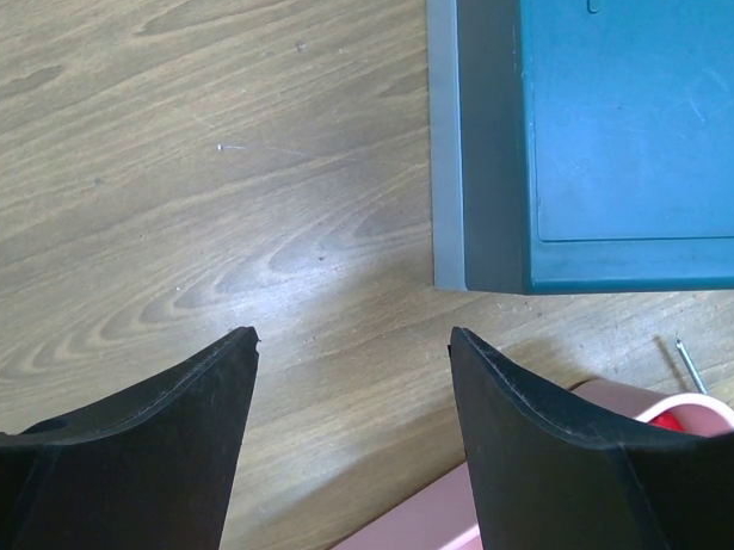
Input: Distance of the surface at (178, 493) from the lens?
Output: About 8.8 cm
Input: The surface at (503, 314) — depth?
Output: About 29.5 cm
Input: what is distance of the surface at (145, 143) to the camera
Output: About 29.2 cm
Input: Is the surface at (135, 198) further away from the camera than the surface at (526, 202)? (Y/N)
Output: Y
Input: Which is the more faraway one, the surface at (563, 440) or the surface at (671, 150)?
Output: The surface at (671, 150)
Input: Could you work out the distance between the surface at (671, 150) and the surface at (503, 314)?
Output: About 17.1 cm
